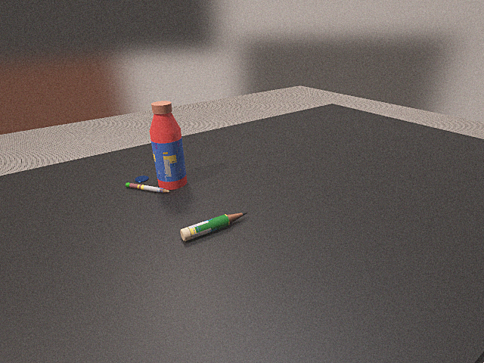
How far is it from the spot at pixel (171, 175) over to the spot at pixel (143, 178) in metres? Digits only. 0.078
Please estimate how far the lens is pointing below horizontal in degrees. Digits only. 28
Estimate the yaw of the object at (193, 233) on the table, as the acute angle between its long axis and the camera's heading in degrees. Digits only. 60
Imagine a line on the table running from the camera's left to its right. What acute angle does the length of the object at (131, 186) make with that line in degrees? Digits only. 19
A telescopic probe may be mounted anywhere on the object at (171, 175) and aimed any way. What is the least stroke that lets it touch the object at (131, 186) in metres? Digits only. 0.007
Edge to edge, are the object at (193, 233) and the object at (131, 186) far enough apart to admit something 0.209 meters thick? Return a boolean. false
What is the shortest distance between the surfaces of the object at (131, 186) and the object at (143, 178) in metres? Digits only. 0.015
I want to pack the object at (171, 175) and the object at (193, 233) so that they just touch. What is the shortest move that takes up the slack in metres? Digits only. 0.127
